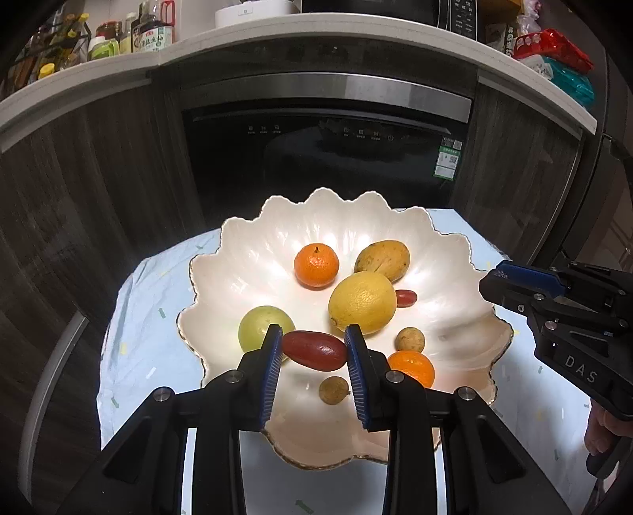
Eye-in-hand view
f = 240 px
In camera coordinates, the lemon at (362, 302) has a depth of 7.5 inches.
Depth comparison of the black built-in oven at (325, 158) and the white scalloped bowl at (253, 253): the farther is the black built-in oven.
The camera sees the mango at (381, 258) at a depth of 9.7 inches.
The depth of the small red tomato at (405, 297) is 9.4 inches.
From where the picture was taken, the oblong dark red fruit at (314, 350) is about 4.3 inches away.
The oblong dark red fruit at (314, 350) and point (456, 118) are 17.9 inches apart.
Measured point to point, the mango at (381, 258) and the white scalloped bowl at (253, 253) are 5.3 inches apart.
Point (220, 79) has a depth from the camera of 13.6 inches.
